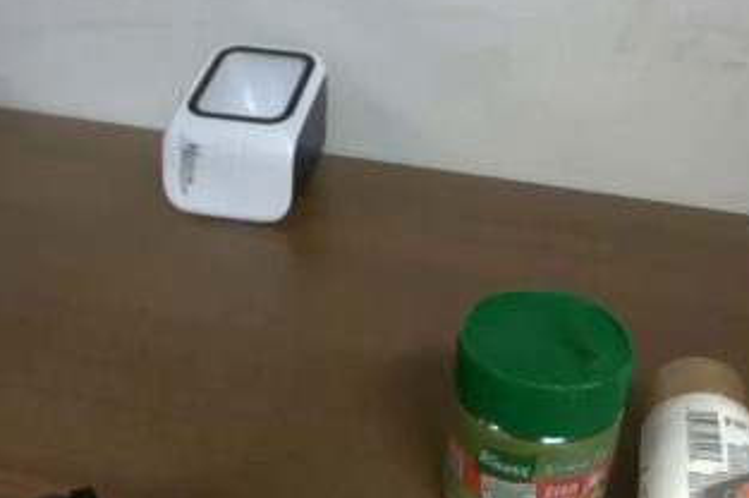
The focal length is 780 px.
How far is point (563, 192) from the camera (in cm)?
61.7
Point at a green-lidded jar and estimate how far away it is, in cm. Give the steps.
Pixel: (544, 345)
Edge pixels: (455, 410), (619, 428)
Span in pixels = √((619 - 455)² + (428 - 410)²) = 165 px
Real span ≈ 6.1 cm
Depth = focal length · real span / span in pixels = 780 · 6.1 / 165 = 28.8 cm
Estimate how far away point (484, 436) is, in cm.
28.5
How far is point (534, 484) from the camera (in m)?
0.288
